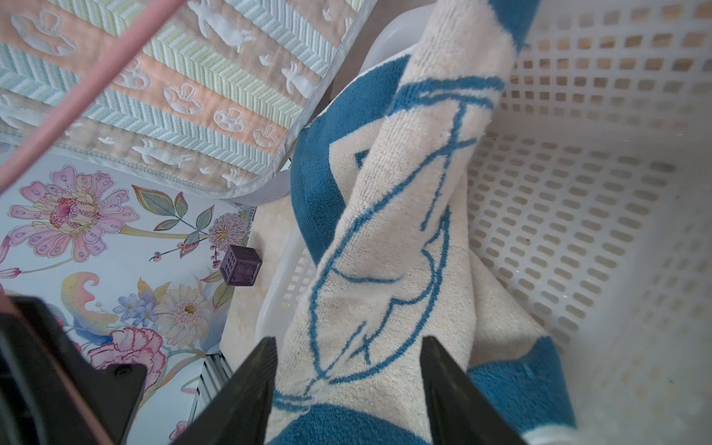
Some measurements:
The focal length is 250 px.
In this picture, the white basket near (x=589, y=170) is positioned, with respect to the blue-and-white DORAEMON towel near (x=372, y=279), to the right.
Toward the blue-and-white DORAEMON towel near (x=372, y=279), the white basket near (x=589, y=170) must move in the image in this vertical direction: down.
